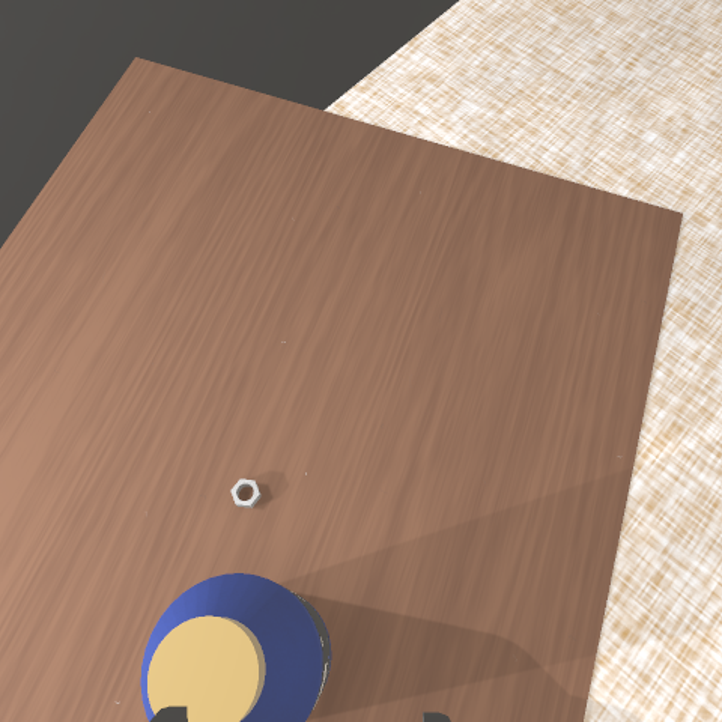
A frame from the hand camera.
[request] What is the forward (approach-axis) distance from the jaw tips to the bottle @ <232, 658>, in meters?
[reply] 0.060 meters more.
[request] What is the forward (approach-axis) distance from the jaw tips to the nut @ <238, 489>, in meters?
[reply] 0.206 meters more.
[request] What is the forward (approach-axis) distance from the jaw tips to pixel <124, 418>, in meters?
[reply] 0.230 meters more.
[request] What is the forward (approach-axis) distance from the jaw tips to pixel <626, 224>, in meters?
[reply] 0.309 meters more.
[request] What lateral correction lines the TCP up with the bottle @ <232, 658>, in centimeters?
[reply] I'd say 2.7 centimeters to the left.
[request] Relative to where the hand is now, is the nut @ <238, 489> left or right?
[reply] That's left.
